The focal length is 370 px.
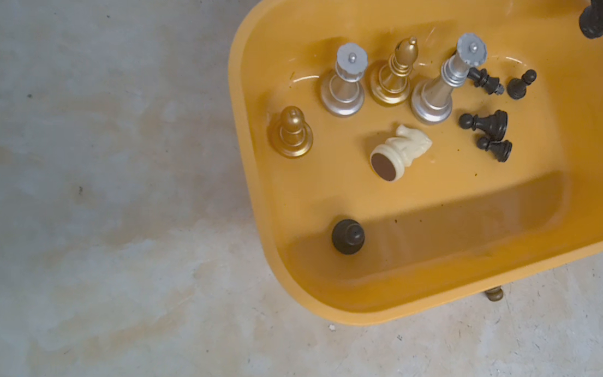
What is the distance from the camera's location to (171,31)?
0.835ft

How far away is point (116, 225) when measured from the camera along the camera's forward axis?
23.2cm

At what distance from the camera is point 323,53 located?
0.780 ft

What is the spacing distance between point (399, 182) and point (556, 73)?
148 millimetres

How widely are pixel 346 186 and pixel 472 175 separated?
9.4cm

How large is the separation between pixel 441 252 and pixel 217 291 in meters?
0.143

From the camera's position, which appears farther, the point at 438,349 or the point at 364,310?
the point at 438,349

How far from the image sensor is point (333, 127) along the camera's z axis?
0.811 ft

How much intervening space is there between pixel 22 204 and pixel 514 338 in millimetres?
308

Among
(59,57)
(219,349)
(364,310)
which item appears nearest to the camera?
(364,310)

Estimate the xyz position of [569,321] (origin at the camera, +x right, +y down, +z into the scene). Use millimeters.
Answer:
(200, 93, 234)

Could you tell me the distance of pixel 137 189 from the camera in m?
0.236

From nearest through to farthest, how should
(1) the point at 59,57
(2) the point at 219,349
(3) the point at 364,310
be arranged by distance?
(3) the point at 364,310 → (2) the point at 219,349 → (1) the point at 59,57

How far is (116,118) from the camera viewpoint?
0.796 feet

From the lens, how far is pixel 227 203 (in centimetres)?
23.7

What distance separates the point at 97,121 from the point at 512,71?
0.282 m

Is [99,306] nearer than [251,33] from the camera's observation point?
No

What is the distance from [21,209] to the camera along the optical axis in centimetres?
23.1

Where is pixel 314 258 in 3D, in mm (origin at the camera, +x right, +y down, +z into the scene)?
(10, 41, 230)

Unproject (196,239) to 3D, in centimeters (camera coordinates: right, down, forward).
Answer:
(-5.8, 2.9, 23.2)

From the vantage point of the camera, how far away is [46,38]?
0.249m

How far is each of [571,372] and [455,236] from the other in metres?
0.131

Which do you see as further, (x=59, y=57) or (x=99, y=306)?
(x=59, y=57)
